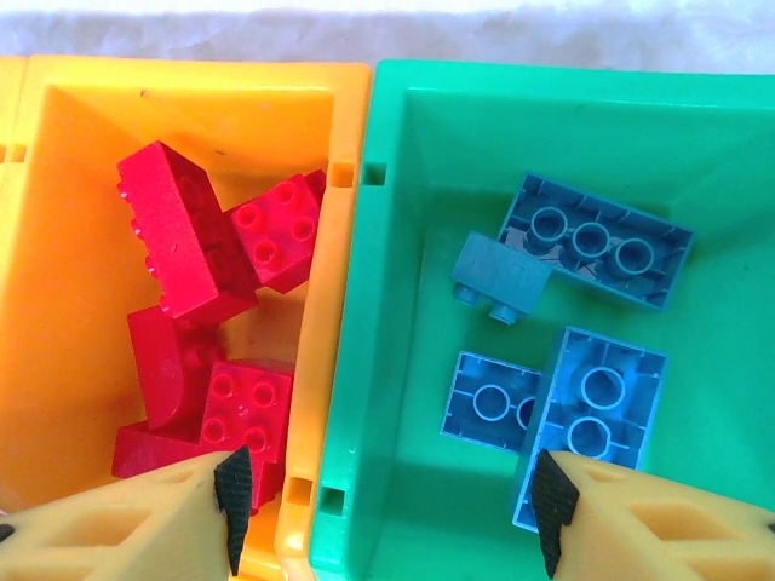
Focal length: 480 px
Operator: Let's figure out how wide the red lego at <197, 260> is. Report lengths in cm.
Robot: Best guess: 3.3 cm.
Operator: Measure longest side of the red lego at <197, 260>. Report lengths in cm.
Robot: 6.9 cm.
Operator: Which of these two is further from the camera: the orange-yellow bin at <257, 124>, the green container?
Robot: It would be the orange-yellow bin.
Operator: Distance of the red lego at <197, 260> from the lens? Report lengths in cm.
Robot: 16.4 cm, roughly.
